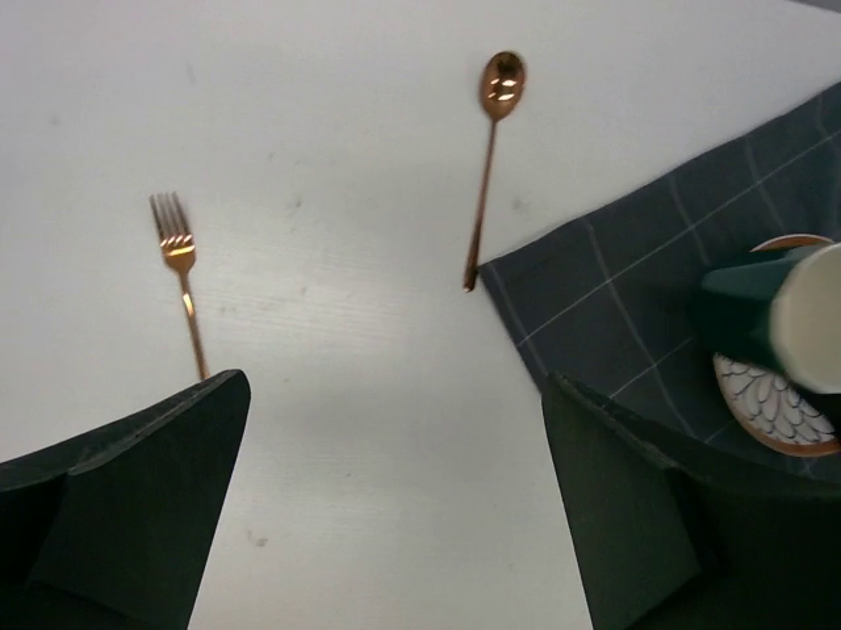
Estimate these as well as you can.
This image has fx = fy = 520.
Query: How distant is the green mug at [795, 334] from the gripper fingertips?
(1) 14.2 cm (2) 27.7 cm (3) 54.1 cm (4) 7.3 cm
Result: 2
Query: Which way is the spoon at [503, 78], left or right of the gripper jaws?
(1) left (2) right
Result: 2
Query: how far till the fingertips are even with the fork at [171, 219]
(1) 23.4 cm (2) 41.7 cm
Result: 1
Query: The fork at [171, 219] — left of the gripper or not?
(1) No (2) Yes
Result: 2
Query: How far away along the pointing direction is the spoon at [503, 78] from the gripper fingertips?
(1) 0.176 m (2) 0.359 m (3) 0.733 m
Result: 2
